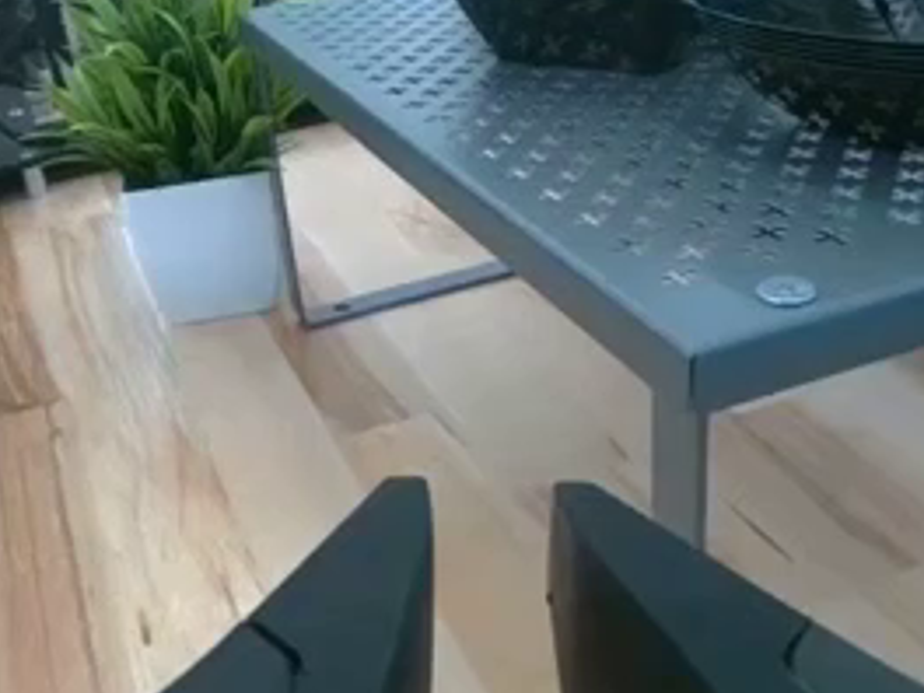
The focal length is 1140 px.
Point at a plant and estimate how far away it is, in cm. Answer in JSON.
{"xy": [176, 110], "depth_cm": 47.1}
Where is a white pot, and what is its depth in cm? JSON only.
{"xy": [197, 225], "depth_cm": 48.7}
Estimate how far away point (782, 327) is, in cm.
18.1
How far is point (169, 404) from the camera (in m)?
0.456
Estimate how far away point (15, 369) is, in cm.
50.1
